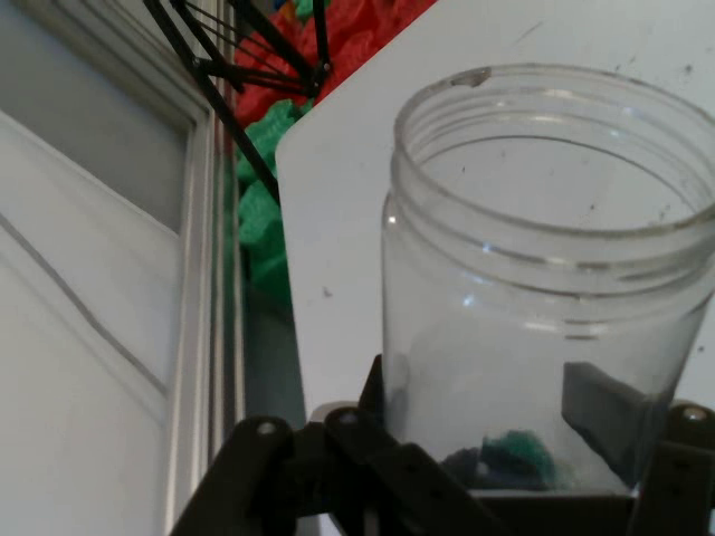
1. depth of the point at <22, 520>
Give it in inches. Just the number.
20.7
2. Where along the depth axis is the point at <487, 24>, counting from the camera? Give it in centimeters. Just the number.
64.4
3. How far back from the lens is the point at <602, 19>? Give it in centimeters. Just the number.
53.8
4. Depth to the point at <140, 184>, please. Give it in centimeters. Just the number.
90.5
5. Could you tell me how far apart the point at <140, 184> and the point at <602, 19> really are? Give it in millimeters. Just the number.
612
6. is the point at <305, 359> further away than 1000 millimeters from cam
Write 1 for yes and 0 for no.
0
